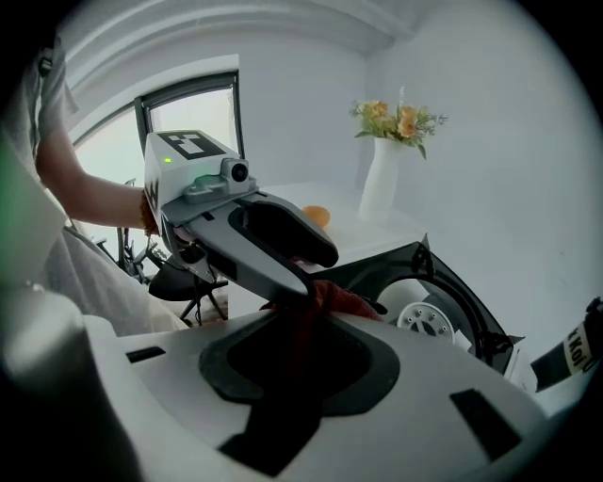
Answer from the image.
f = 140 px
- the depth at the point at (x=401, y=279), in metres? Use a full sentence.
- Along the camera's viewing axis, the point at (x=401, y=279) is 0.142 meters out.
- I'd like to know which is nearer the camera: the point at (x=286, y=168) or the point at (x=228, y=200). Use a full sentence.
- When the point at (x=286, y=168) and the point at (x=228, y=200) are compared by distance to the camera, the closer is the point at (x=228, y=200).
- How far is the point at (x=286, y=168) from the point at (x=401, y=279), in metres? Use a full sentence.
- distance from the point at (x=286, y=168) to the point at (x=401, y=279) is roughly 1.188 meters
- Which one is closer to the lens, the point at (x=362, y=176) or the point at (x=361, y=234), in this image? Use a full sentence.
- Between the point at (x=362, y=176) and the point at (x=361, y=234), the one that comes first in depth is the point at (x=361, y=234).
